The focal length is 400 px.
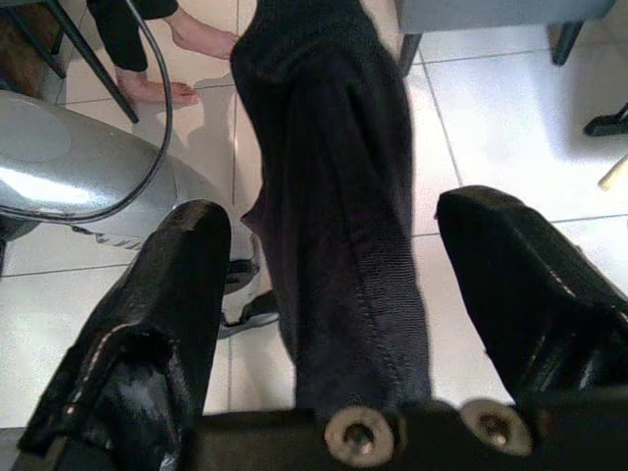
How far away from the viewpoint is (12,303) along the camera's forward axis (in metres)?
0.91

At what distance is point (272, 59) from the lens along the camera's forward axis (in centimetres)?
12.9

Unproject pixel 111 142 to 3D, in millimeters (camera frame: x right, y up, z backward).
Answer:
(-149, 65, -288)

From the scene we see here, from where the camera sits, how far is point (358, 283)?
0.297ft

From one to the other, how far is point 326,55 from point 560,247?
0.09 metres

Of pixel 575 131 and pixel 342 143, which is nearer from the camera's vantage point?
pixel 342 143

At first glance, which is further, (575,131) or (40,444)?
(575,131)

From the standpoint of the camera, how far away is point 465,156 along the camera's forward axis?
0.96m

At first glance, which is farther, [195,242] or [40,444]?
[195,242]

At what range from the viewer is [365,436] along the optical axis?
5.3 cm

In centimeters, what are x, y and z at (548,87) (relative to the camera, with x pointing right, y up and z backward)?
(61.7, 38.0, -103.1)

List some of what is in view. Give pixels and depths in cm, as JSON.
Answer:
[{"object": "dark cloth", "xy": [334, 196], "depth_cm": 10.4}]

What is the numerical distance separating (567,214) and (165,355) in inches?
40.21

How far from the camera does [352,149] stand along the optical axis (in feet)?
0.36

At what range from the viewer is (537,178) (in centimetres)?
92.6

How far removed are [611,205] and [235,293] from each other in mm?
878

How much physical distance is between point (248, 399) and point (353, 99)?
0.79 metres

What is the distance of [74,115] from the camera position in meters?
0.28
